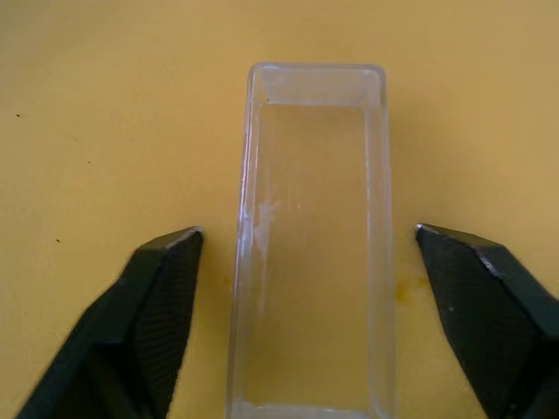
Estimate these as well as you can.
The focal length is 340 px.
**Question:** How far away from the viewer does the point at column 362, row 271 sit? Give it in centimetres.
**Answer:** Roughly 10 cm

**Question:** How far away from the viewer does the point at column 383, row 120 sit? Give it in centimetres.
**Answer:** Roughly 10 cm

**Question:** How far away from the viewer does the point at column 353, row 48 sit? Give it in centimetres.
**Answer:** Roughly 11 cm

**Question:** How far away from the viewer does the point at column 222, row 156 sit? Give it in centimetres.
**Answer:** Roughly 10 cm

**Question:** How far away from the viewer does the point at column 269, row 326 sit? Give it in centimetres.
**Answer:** Roughly 9 cm

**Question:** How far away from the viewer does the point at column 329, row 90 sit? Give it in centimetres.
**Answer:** Roughly 10 cm

